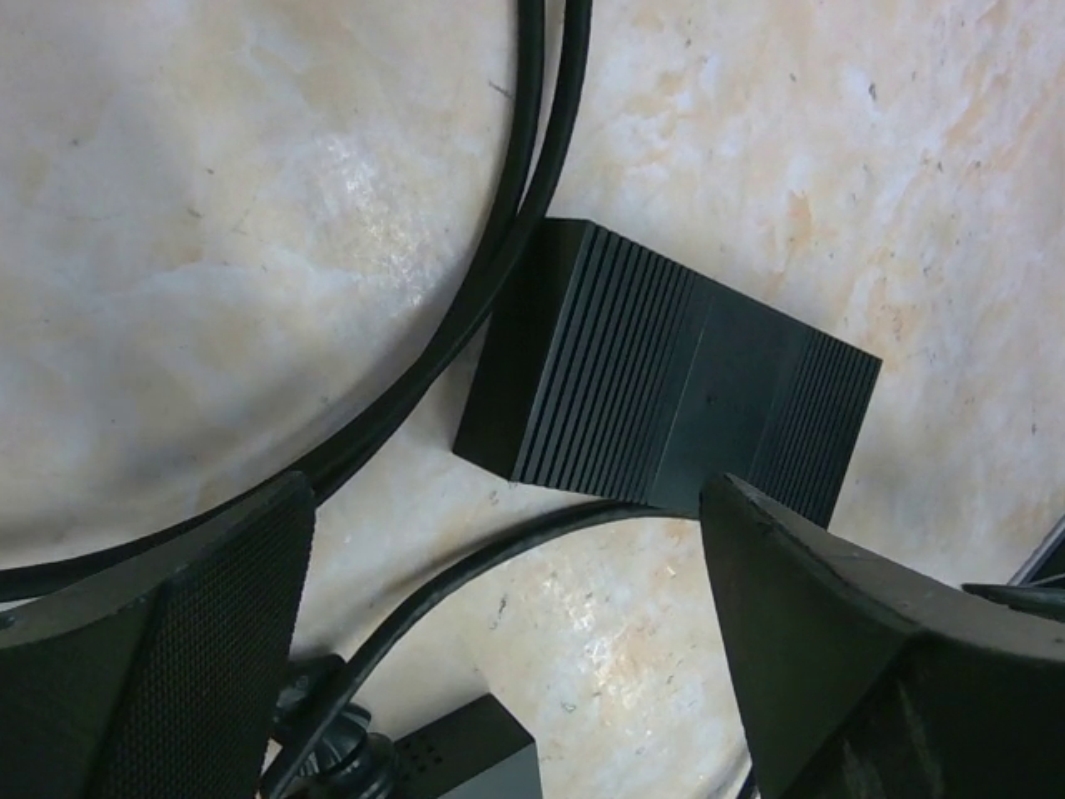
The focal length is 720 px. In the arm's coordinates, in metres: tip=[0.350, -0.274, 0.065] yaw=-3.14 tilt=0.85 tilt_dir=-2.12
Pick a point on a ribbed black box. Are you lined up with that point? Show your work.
Ribbed black box: pixel (654, 383)
Going straight down, the gripper lands at: (414, 446)
Error right in the picture ~ 0.058 m
Error up in the picture ~ 0.015 m
Picture right, in the arm's axes = (cos(yaw), sin(yaw)) = (cos(-3.14), sin(-3.14)) = (-1.000, -0.002)
Picture up, in the arm's axes = (-sin(yaw), cos(yaw)) = (0.002, -1.000)
Move = error right * picture right + error up * picture up = 0.058 * (-1.000, -0.002) + 0.015 * (0.002, -1.000) = (-0.058, -0.015) m
Target = tip + move = (0.350, -0.274) + (-0.058, -0.015) = (0.292, -0.289) m
Length of the move = sqrt((-0.058)**2 + (-0.015)**2) = 0.060 m
Lined up (within 0.02 m)? 0.060 >= 0.02, so no
